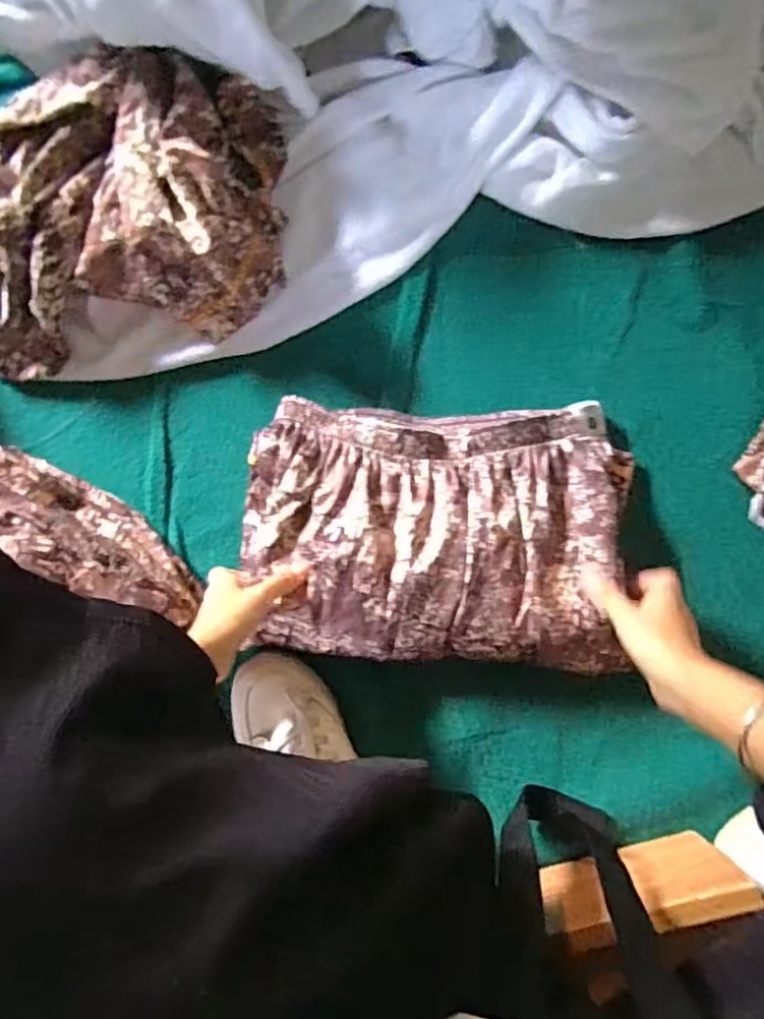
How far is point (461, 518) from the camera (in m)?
0.550
